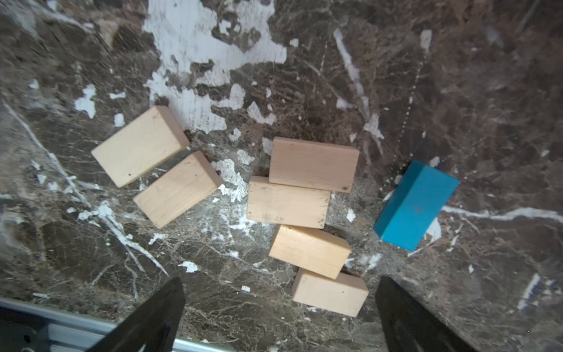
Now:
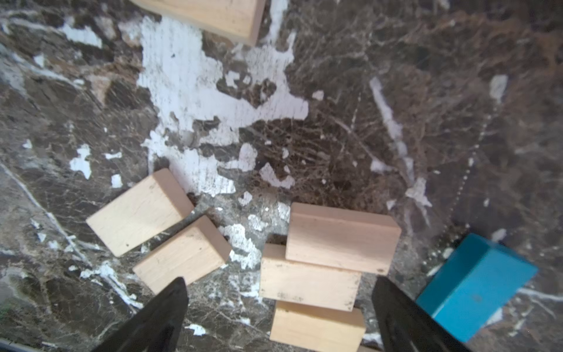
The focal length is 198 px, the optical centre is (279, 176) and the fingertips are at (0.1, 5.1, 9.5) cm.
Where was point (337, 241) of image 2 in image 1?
[310, 162]
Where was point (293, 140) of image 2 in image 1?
[275, 81]
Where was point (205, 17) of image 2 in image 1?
out of view
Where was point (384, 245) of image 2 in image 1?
[347, 165]
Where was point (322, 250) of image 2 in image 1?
[298, 171]
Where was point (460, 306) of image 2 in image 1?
[404, 217]
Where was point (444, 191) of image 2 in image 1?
[393, 125]
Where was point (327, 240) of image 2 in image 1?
[302, 163]
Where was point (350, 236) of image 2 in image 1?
[320, 158]
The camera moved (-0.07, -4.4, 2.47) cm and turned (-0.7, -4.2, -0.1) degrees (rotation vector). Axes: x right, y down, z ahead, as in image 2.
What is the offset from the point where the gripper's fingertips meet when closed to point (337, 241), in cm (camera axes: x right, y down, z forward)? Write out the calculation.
In image 1: (310, 162)
Lens distortion: small
With the camera's turn undone = (310, 162) rotated by (0.7, 4.2, 0.1) degrees = (325, 159)
Shift in y = 159 - 241 = -82 px
Pixels from centre = 159 - 176 = -17 px
Depth = (focal length * move down - pixels from centre * move ahead) / shift = (198 * (-4.4) - (-17) * 2.47) / (-82) = (-871.2 - (-41.99)) / (-82) = -829.21 / (-82) = 10.1 cm
Right of the camera ≈ 3.0 cm
Down from the camera ≈ 3.1 cm
Offset = (right, down, depth) - fingertips = (3.0, 3.1, 10.1) - (0.1, 5.1, 9.5) = (2.9, -2.0, 0.6) cm
Between the fingers? maybe
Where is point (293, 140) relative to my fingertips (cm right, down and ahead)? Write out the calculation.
In image 1: (275, 81)
Lens distortion: small, but non-square pixels can throw off triangulation
Depth by eye ≈ 11.1 cm
Right of the camera = (x - centre x) * depth / focal length = (293 - 279) * 11.1 / 198 = 0.8 cm
Down from the camera = (y - centre y) * depth / focal length = (140 - 176) * 11.1 / 198 = -2.0 cm
Offset = (right, down, depth) - fingertips = (0.8, -2.0, 11.1) - (0.1, 5.1, 9.5) = (0.7, -7.1, 1.6) cm
Between the fingers? no
